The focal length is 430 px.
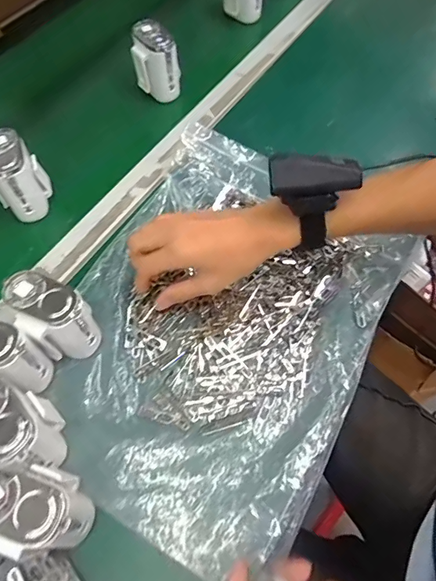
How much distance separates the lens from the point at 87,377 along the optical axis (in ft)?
1.325

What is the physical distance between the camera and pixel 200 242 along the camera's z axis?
1.220 feet

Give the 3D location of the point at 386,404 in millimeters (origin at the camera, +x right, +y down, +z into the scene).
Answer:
(196, 133, 501)

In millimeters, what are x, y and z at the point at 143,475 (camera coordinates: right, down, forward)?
(-62, 154, 358)

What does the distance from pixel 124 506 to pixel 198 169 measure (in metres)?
0.350

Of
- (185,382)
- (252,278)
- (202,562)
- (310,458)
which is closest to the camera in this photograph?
(202,562)

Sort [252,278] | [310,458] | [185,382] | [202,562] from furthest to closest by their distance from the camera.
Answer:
[252,278], [185,382], [310,458], [202,562]

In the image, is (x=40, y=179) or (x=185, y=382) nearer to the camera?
(x=185, y=382)

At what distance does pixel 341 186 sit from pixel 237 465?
0.244m

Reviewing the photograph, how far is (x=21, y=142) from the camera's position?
468 mm

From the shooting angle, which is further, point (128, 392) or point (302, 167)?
point (128, 392)

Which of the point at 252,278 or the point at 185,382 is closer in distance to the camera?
the point at 185,382

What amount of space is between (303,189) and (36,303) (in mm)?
236

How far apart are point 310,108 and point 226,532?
0.761m

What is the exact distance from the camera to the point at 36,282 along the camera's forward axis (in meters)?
0.364

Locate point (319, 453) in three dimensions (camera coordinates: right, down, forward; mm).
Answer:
(85, 137, 362)

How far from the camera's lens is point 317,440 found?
1.208ft

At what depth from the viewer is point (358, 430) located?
1.588ft

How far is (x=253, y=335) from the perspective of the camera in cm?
42.0

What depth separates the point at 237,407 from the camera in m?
0.386

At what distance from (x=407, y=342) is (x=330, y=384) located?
2.090 ft

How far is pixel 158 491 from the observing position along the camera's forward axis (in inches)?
13.88

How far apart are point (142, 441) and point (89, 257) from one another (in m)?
0.208
